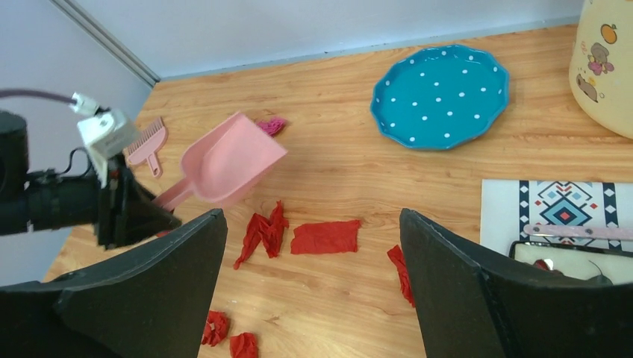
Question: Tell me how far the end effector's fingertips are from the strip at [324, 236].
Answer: about 0.325 m

